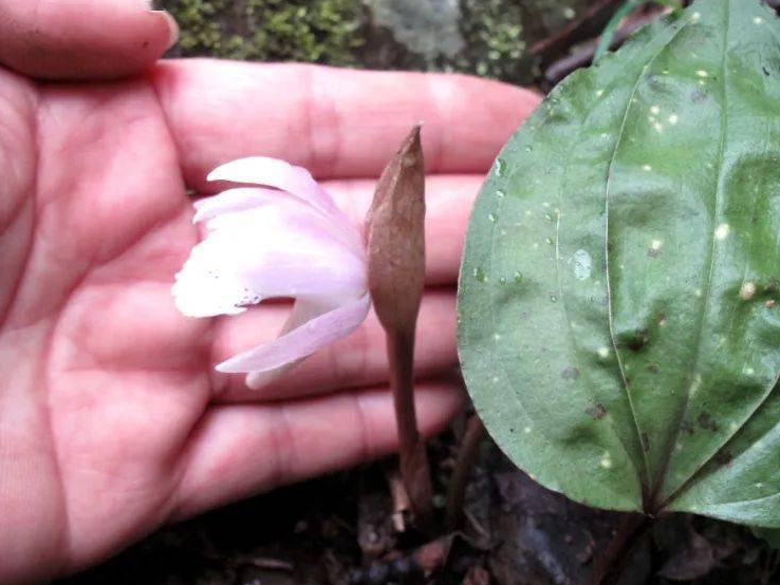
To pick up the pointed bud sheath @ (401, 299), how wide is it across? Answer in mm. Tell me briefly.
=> The pointed bud sheath @ (401, 299) is roughly 9 mm across.
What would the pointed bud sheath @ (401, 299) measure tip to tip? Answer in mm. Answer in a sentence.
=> Along its longest axis, the pointed bud sheath @ (401, 299) measures 78 mm.
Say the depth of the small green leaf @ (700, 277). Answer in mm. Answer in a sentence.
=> The small green leaf @ (700, 277) lies at roughly 210 mm from the camera.
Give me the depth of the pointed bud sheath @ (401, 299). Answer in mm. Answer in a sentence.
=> By my estimate, the pointed bud sheath @ (401, 299) is 233 mm from the camera.
